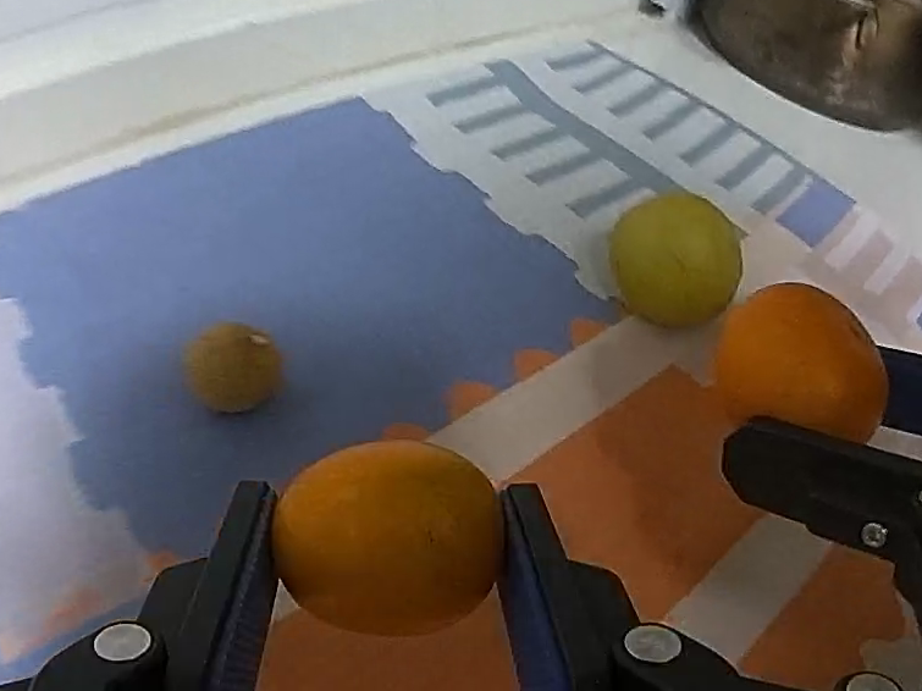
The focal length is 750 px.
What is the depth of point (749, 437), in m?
0.137
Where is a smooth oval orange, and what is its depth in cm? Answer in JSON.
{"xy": [384, 532], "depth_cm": 9.9}
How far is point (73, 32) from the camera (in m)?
0.293
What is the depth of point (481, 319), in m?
0.262
